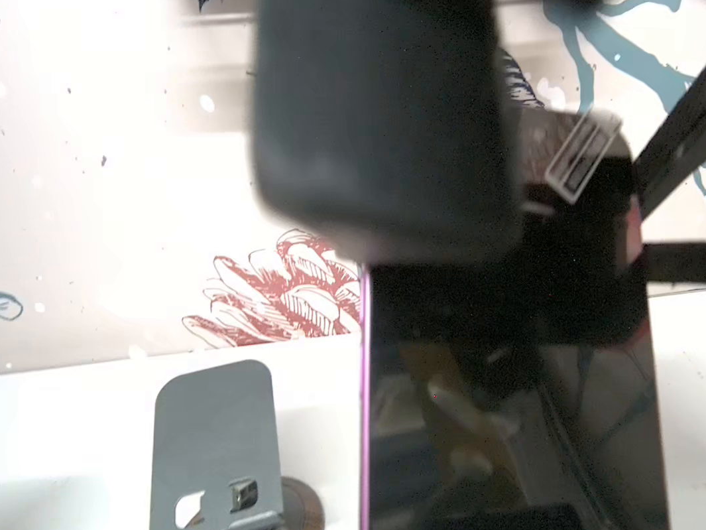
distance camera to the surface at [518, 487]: 8 centimetres.
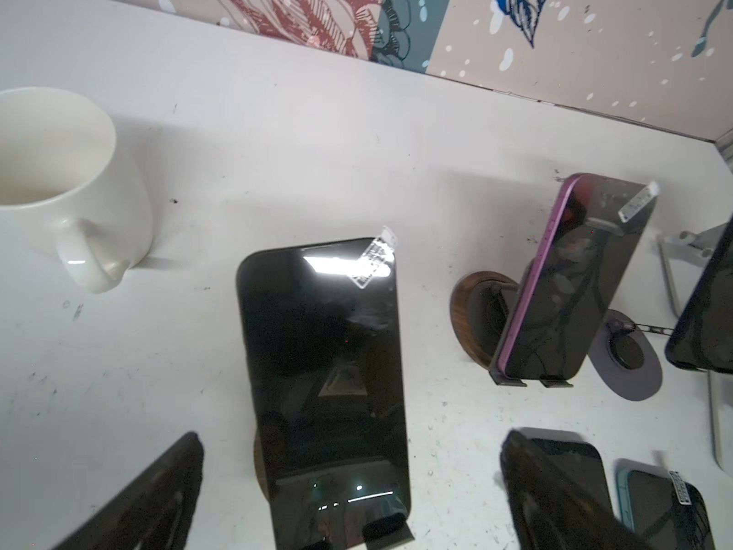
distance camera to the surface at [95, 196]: 16 centimetres.
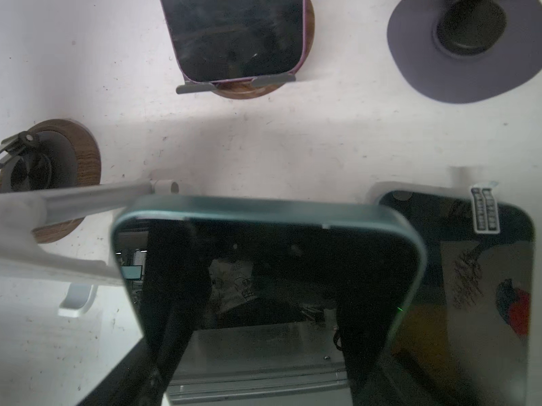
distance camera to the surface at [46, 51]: 20 centimetres.
